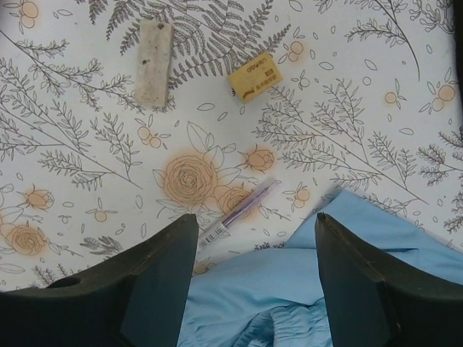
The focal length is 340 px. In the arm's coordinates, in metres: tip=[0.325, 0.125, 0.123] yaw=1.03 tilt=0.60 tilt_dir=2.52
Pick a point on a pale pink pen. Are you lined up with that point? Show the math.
Pale pink pen: pixel (263, 190)
Where the gripper would land if lowered vertically: (250, 163)
Error right in the image ≈ 0.010 m
Error up in the image ≈ -0.020 m
Image right, in the arm's axes = (cos(yaw), sin(yaw)) = (cos(1.03), sin(1.03)) = (0.515, 0.857)
Image up, in the arm's axes = (-sin(yaw), cos(yaw)) = (-0.857, 0.515)
Move = error right × image right + error up × image up = 0.010 × (0.515, 0.857) + (-0.020) × (-0.857, 0.515) = (0.022, -0.002) m
Target = tip + move = (0.325, 0.125) + (0.022, -0.002) = (0.347, 0.123) m
Distance to move = √(0.022² + (-0.002)²) = 0.022 m
Lined up (within 0.02 m)? 0.022 ≥ 0.02, so no
